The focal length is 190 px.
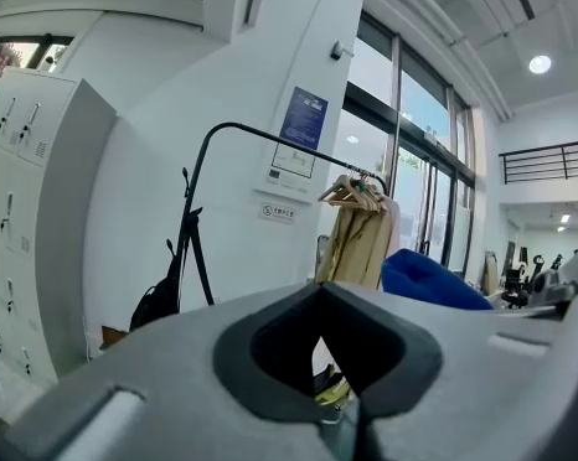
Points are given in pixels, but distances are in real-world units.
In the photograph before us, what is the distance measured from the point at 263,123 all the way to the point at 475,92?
493.9 cm

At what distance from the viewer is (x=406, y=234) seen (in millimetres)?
2151

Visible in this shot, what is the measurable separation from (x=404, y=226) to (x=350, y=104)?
1.651 m

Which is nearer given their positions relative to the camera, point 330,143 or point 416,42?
point 330,143

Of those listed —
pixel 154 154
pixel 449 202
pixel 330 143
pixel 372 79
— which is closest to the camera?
pixel 154 154

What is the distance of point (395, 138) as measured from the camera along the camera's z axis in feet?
6.082

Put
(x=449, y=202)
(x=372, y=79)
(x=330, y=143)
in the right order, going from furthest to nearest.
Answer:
(x=449, y=202) → (x=372, y=79) → (x=330, y=143)

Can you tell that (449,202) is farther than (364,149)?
Yes

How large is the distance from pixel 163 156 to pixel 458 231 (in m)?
4.129

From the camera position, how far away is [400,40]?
1.753m

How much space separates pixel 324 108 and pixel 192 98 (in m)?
0.990

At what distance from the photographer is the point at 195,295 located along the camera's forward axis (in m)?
1.231

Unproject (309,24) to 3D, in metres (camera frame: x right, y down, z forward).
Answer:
(0.107, -1.922, 1.115)

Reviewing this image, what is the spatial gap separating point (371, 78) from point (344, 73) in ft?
2.938

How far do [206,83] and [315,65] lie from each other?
91.6 cm

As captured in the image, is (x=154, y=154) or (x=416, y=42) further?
(x=416, y=42)

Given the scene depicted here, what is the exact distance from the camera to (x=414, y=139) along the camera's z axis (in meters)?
1.941

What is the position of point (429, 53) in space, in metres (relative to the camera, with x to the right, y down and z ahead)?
(2.508, -3.185, 1.865)

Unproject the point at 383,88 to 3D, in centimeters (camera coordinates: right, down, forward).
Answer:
(122.4, -187.0, 182.5)

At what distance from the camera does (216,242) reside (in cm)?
123.2

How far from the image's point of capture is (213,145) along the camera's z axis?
1.133 m

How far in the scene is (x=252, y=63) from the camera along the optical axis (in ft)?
3.571

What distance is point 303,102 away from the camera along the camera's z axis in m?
1.224
